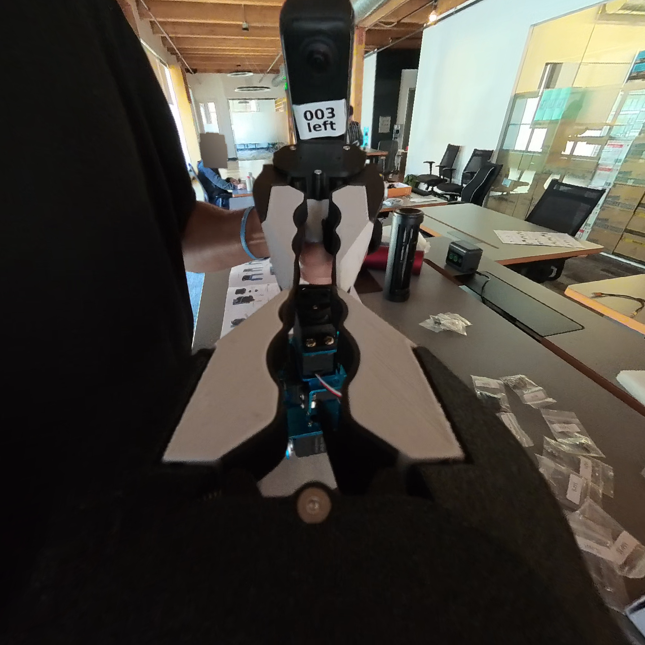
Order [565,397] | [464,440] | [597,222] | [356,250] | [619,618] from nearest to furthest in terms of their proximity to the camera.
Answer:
[464,440], [356,250], [619,618], [565,397], [597,222]

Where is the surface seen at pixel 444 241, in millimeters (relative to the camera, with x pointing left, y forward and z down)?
(-387, 928, -260)

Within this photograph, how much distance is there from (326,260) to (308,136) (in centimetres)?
10.0

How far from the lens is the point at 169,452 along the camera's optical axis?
64mm

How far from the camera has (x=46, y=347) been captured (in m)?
0.18

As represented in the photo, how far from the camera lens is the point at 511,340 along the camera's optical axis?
0.51 m

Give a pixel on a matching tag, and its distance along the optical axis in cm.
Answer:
(319, 121), 22.3 cm

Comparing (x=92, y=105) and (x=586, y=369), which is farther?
(x=586, y=369)

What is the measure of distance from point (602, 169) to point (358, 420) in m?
5.08

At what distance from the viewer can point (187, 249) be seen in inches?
13.65

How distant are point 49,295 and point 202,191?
5393 mm

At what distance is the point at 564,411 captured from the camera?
0.39 metres

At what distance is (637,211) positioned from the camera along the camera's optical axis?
323.4cm

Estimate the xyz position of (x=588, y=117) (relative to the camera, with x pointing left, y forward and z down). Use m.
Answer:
(-3.196, 3.531, -2.474)

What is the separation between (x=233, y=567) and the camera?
1.75 inches

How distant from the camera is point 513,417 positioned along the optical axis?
36.8 cm

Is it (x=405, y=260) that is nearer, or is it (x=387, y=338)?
(x=387, y=338)

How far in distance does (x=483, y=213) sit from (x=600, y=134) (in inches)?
100.38
